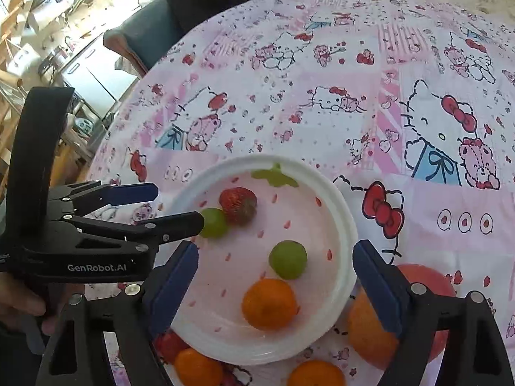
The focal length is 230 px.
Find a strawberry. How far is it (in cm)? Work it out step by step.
Position in the image: (238, 202)
Edges: (237, 187), (237, 224)
Apparent size = 224 - 187 = 37 px
Actual size: about 3.5 cm
Distance = focal length * actual size / apparent size = 230 * 3.5 / 37 = 21.8 cm
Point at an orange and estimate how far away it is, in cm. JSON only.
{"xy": [268, 305], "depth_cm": 14.5}
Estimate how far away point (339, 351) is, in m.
0.137
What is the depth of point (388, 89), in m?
0.230
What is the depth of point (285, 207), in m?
0.220
